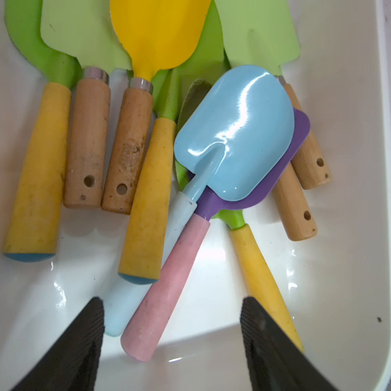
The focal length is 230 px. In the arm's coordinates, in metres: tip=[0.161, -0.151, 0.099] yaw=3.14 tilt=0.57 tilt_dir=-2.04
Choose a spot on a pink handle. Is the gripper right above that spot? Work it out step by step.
Pink handle: pixel (164, 288)
Where the gripper would land: (153, 278)
Offset right in the picture ≈ 0.013 m
Offset up in the picture ≈ -0.016 m
Picture right, in the arm's axes = (cos(yaw), sin(yaw)) = (cos(3.14), sin(3.14)) = (-1.000, 0.002)
Picture up, in the arm's axes = (-sin(yaw), cos(yaw)) = (-0.002, -1.000)
Move = offset right * picture right + offset up * picture up = 0.013 * (-1.000, 0.002) + (-0.016) * (-0.002, -1.000) = (-0.013, 0.016) m
Target = tip + move = (0.161, -0.151) + (-0.013, 0.016) = (0.148, -0.135) m
Length of the move = sqrt((-0.013)^2 + 0.016^2) = 0.021 m
Lined up (within 0.02 m)? 0.021 >= 0.02, so no
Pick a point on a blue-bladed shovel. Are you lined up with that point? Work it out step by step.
Blue-bladed shovel: pixel (233, 131)
Where the gripper would land: (153, 278)
Offset right in the picture ≈ 0.058 m
Offset up in the picture ≈ 0.084 m
Picture right, in the arm's axes = (cos(yaw), sin(yaw)) = (cos(3.14), sin(3.14)) = (-1.000, 0.002)
Picture up, in the arm's axes = (-sin(yaw), cos(yaw)) = (-0.002, -1.000)
Move = offset right * picture right + offset up * picture up = 0.058 * (-1.000, 0.002) + 0.084 * (-0.002, -1.000) = (-0.058, -0.084) m
Target = tip + move = (0.161, -0.151) + (-0.058, -0.084) = (0.103, -0.235) m
Length of the move = sqrt((-0.058)^2 + (-0.084)^2) = 0.102 m
Lined up (within 0.02 m)? 0.102 >= 0.02, so no
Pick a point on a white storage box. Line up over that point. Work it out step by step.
White storage box: pixel (358, 157)
Where the gripper would land: (153, 278)
Offset right in the picture ≈ 0.146 m
Offset up in the picture ≈ 0.068 m
Picture right, in the arm's axes = (cos(yaw), sin(yaw)) = (cos(3.14), sin(3.14)) = (-1.000, 0.002)
Picture up, in the arm's axes = (-sin(yaw), cos(yaw)) = (-0.002, -1.000)
Move = offset right * picture right + offset up * picture up = 0.146 * (-1.000, 0.002) + 0.068 * (-0.002, -1.000) = (-0.146, -0.068) m
Target = tip + move = (0.161, -0.151) + (-0.146, -0.068) = (0.015, -0.219) m
Length of the move = sqrt((-0.146)^2 + (-0.068)^2) = 0.161 m
Lined up to begin with (within 0.02 m)? 0.161 >= 0.02, so no
